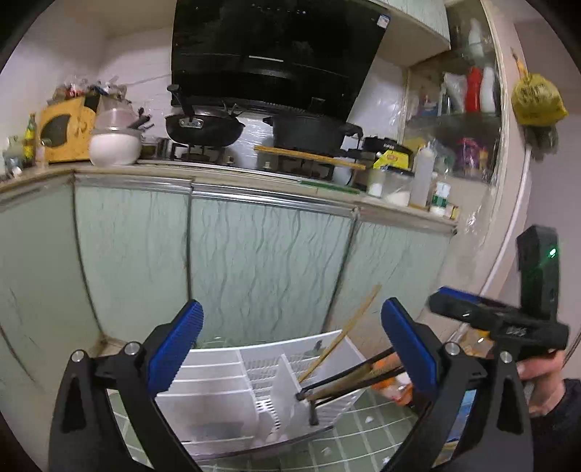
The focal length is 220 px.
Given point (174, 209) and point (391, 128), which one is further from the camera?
point (391, 128)

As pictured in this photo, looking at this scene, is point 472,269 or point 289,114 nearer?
point 472,269

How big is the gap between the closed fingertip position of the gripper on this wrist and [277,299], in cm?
55.9

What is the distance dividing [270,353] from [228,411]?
0.089 meters

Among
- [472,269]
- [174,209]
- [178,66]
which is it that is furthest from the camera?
[178,66]

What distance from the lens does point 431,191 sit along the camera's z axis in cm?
72.1

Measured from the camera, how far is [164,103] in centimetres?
86.7

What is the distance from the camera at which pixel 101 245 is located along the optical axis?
0.526m

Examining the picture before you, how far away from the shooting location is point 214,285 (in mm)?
625

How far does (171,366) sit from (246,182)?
517 mm

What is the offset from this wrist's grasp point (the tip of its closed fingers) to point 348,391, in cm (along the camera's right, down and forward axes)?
(6.4, 13.2, 7.1)

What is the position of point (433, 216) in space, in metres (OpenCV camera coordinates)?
(0.483, -0.084, 0.644)

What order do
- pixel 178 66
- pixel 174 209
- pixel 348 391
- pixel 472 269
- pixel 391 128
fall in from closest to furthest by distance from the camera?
pixel 348 391
pixel 174 209
pixel 472 269
pixel 178 66
pixel 391 128

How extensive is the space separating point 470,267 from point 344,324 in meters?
0.502

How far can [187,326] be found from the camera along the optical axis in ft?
0.302

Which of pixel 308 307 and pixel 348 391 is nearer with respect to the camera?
pixel 348 391

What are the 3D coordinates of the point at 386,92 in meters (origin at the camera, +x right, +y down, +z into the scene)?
(0.552, -0.857, 0.991)

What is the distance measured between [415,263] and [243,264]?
568 mm

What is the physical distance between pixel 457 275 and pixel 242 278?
2.470ft

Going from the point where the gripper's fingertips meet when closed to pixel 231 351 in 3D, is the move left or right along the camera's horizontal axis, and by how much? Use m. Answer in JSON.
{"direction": "left", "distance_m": 0.062}

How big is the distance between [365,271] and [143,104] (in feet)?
4.400

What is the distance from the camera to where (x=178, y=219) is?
1.781ft

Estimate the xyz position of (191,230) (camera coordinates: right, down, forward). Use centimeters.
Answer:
(-26.9, -3.1, 56.0)

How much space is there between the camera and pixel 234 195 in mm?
548

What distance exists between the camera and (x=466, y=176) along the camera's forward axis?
0.629 meters

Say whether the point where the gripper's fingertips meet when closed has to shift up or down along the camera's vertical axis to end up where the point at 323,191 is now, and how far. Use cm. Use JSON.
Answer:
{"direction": "up", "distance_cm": 16.7}

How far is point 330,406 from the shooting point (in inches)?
7.72
